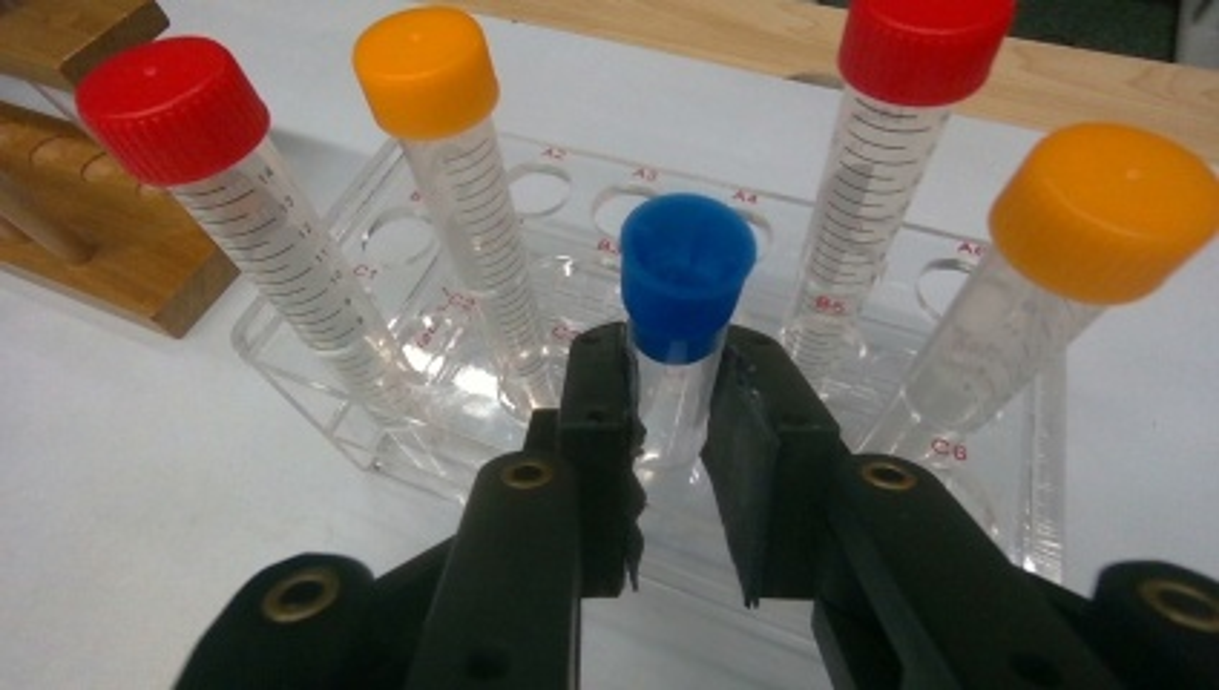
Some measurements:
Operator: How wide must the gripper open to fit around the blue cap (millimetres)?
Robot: 12
